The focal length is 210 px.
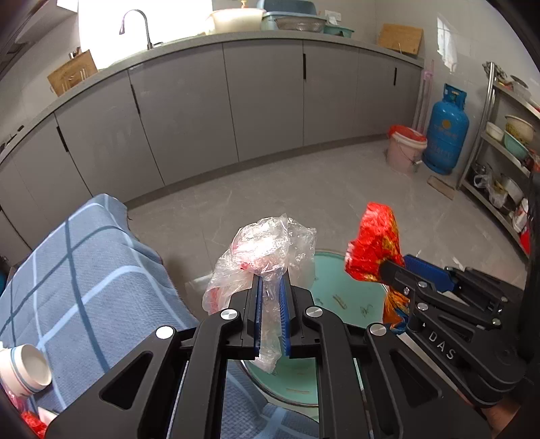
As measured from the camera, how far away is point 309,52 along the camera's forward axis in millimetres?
789

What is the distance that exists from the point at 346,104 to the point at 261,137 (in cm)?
59.7

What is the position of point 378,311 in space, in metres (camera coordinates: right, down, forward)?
(0.167, 0.135, 0.263)

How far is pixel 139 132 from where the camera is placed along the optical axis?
762 mm

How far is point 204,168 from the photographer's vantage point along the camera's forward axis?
1.047m

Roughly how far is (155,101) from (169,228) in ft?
1.961

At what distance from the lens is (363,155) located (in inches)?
50.17

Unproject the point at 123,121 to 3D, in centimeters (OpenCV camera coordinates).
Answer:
(-64.4, -44.8, 69.0)

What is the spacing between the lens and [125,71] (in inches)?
21.20

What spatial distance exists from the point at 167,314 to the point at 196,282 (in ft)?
1.944

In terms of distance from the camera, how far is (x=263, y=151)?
112.2cm

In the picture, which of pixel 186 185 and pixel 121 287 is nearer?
pixel 121 287

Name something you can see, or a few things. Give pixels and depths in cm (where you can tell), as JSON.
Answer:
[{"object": "red wrapper", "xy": [375, 247], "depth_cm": 14.8}, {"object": "metal shelf", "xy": [500, 149]}, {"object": "pink bucket", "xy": [405, 149], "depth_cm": 98.2}, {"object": "white cup", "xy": [25, 371]}, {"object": "blue gas cylinder", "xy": [446, 132]}, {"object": "crumpled clear plastic bag", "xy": [267, 247]}]

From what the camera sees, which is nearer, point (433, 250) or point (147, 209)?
point (433, 250)

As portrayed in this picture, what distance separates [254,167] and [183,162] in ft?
1.338

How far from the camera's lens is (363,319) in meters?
0.292

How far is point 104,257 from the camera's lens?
0.633ft

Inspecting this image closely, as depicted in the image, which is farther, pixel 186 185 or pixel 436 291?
pixel 186 185
